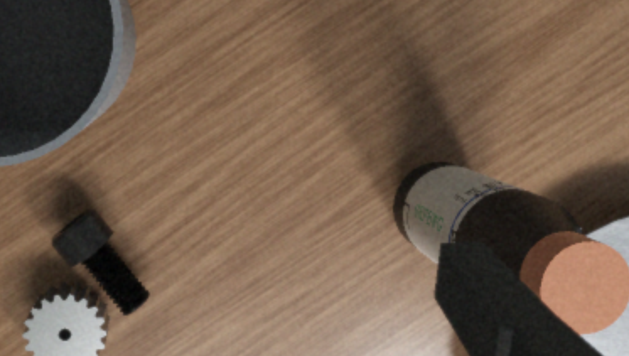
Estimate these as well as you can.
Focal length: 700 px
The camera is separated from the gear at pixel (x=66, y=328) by 0.306 m.
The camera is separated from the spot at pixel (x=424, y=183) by 0.325 m.
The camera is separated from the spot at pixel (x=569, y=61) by 0.354 m.
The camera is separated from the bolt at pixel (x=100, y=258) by 0.306 m.
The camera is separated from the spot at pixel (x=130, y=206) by 0.322 m.
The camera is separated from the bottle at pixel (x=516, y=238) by 0.251 m.
